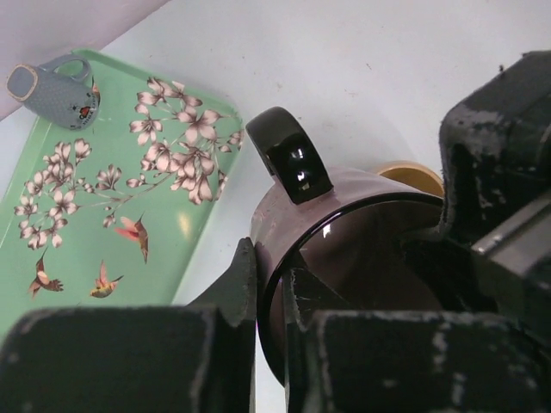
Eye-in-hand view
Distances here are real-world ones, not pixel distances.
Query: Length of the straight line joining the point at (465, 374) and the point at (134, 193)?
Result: 483 mm
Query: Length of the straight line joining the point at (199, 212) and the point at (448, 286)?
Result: 362 mm
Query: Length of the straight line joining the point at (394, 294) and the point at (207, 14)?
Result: 457 mm
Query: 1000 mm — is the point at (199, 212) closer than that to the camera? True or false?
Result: True
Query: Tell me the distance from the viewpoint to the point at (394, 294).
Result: 156 mm
